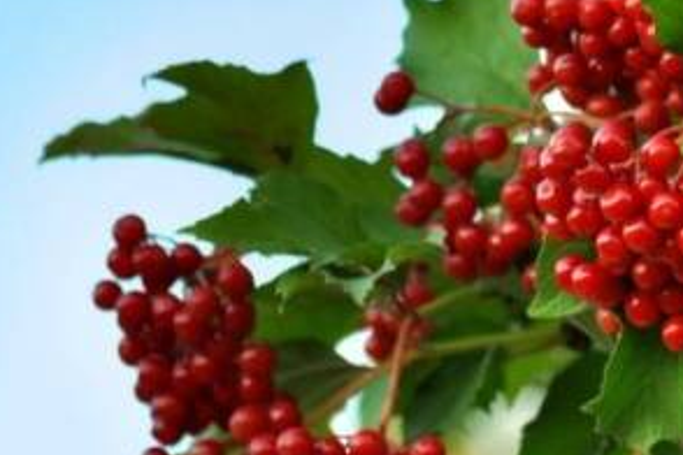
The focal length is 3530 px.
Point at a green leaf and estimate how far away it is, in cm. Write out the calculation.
Location: (212, 121)
Edge pixels: (45, 147), (314, 107)
Size in pixels = √((314 - 45)² + (147 - 107)²) = 272 px
Actual size ≈ 6.2 cm
Depth = focal length × actual size / size in pixels = 3530 × 6.2 / 272 = 80.5 cm
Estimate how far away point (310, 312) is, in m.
0.812
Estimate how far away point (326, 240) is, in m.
0.772
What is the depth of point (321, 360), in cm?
81.3
